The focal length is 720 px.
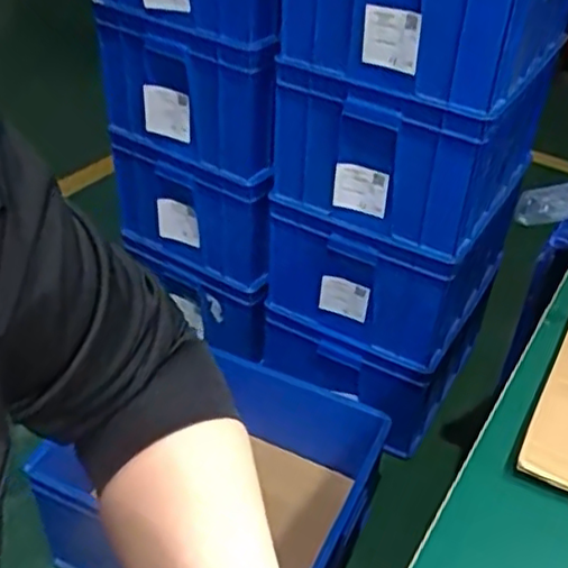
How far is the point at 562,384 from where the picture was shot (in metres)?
0.661

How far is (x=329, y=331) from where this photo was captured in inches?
61.50

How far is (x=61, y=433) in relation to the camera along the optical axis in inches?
15.17

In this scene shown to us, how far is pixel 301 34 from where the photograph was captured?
49.03 inches

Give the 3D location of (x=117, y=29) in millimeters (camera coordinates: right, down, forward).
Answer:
(-337, -515, 1478)

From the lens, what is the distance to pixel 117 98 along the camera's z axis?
5.145 ft

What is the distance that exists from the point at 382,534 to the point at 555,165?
1669mm

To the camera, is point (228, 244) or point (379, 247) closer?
point (379, 247)

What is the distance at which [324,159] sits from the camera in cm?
133.1

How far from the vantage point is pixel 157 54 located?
4.731 feet

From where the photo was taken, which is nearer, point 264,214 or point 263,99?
point 263,99

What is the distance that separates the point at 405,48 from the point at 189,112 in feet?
1.661

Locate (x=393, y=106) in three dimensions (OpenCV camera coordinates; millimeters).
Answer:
(184, -299, 1199)

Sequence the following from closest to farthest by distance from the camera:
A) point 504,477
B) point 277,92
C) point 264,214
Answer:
point 504,477 → point 277,92 → point 264,214

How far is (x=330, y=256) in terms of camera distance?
4.729 feet

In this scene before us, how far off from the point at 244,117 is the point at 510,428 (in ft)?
3.098

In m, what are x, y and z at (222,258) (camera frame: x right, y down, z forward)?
(-0.137, -0.057, 1.633)

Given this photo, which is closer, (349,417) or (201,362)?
(201,362)

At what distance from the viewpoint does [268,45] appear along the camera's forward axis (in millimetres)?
1282

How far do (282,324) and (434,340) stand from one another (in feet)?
1.174

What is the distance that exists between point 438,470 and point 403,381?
1.029 feet

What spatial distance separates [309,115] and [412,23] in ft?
0.861

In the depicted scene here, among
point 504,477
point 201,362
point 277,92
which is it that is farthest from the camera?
point 277,92
